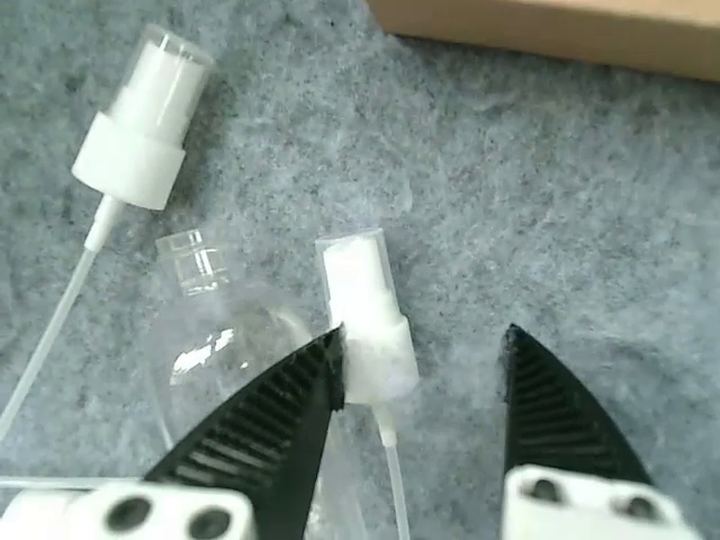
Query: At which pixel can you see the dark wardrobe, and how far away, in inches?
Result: not in this picture
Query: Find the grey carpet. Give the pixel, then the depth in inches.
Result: (585, 203), 5 inches
